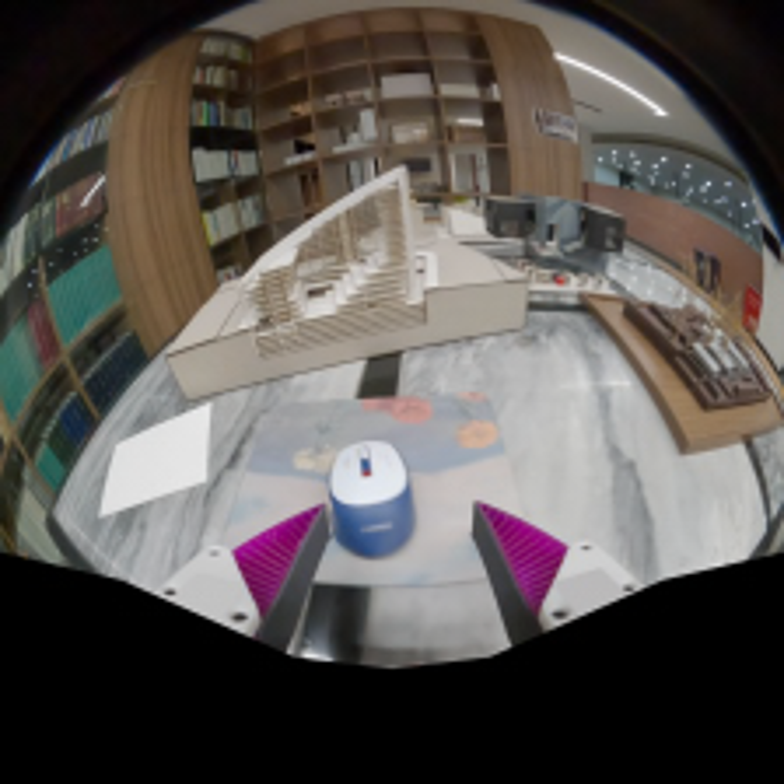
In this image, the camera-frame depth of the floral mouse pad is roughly 288 millimetres.
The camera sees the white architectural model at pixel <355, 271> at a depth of 413 millimetres.
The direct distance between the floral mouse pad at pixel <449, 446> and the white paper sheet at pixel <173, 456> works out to 332 millimetres.
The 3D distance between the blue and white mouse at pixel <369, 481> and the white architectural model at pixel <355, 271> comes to 309 millimetres.
